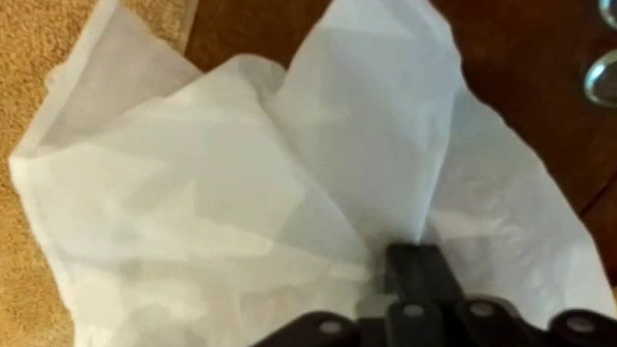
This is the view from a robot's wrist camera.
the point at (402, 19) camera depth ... 163 millimeters
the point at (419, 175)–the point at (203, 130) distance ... 65 millimeters
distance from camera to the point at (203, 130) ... 181 millimeters
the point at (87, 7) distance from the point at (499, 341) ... 158 millimeters
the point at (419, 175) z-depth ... 166 millimeters
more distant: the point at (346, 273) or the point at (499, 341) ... The point at (346, 273)
